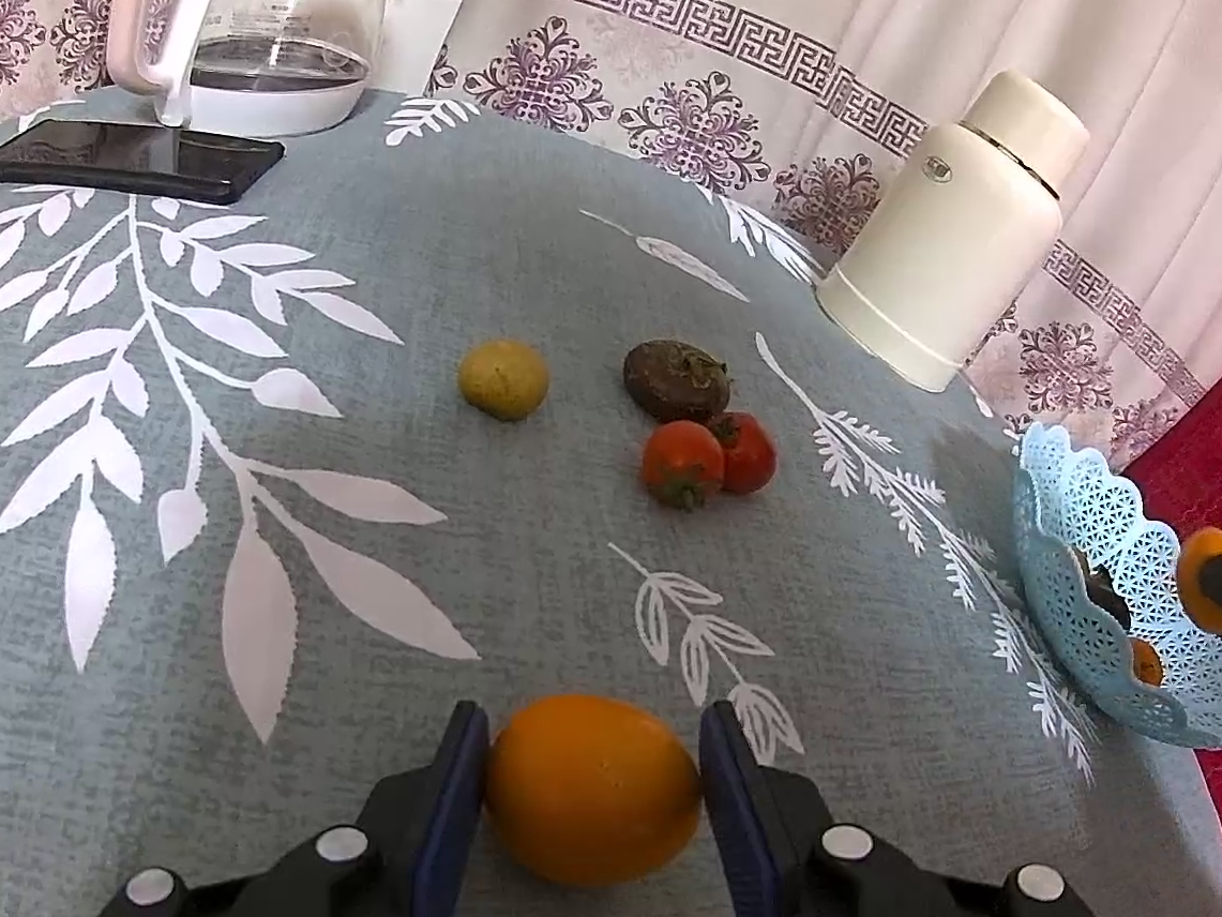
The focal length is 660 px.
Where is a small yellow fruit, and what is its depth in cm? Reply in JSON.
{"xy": [502, 378], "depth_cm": 19.7}
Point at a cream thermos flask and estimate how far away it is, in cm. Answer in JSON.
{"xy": [967, 219], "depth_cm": 34.2}
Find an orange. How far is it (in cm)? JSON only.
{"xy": [592, 784], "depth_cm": 10.2}
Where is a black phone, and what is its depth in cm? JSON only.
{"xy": [122, 156], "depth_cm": 21.5}
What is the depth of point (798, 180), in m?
0.56
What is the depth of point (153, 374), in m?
0.16
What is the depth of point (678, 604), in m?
0.18
